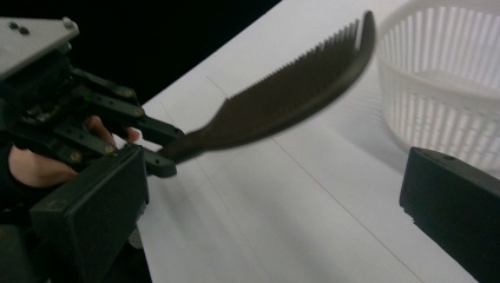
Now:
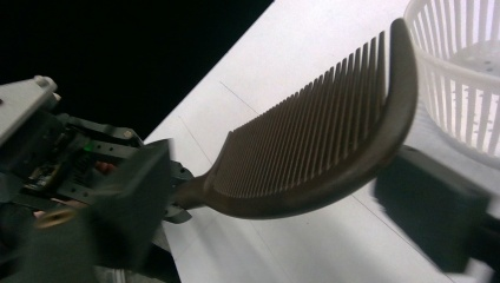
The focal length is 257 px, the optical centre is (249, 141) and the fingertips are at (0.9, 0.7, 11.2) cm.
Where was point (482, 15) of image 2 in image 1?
[441, 44]
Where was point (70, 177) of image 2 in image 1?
[66, 121]
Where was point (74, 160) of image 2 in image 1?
[73, 107]
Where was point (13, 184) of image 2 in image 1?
[12, 114]
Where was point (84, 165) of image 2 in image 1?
[80, 114]
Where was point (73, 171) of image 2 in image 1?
[70, 117]
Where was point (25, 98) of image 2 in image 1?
[50, 34]
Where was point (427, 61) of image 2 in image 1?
[388, 68]
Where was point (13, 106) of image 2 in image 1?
[37, 38]
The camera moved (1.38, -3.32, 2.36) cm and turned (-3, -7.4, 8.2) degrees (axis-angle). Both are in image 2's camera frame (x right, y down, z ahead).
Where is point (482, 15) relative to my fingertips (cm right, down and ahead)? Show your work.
Match in image 1: (441, 44)
Lens distortion: too large to triangulate
Depth ≈ 19.3 cm
Right of the camera = (x - centre x) * depth / focal length = (482 - 249) * 19.3 / 257 = 17.5 cm
Down from the camera = (y - centre y) * depth / focal length = (15 - 141) * 19.3 / 257 = -9.5 cm
Offset = (right, down, depth) - fingertips = (17.5, -9.5, 19.3) - (0.9, 0.7, 11.2) = (16.6, -10.2, 8.1) cm
Is that point where the fingertips would close? no
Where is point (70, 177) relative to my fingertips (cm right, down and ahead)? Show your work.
Match in image 1: (66, 121)
Lens distortion: small
With the camera's turn undone = (66, 121) rotated by (3, 7.4, -8.2) degrees = (110, 132)
Shift in y = 132 - 177 = -45 px
Pixels from centre = 132 - 141 = -9 px
Depth = (focal length * move down - pixels from centre * move ahead) / shift = (257 * (-3.32) - (-9) * 2.36) / (-45) = (-853.24 - (-21.24)) / (-45) = -832 / (-45) = 18.5 cm
Right of the camera = (x - centre x) * depth / focal length = (70 - 249) * 18.5 / 257 = -12.9 cm
Down from the camera = (y - centre y) * depth / focal length = (177 - 141) * 18.5 / 257 = 2.6 cm
Offset = (right, down, depth) - fingertips = (-12.9, 2.6, 18.5) - (0.9, 0.7, 11.2) = (-13.8, 1.9, 7.3) cm
Is that point where the fingertips would close? no
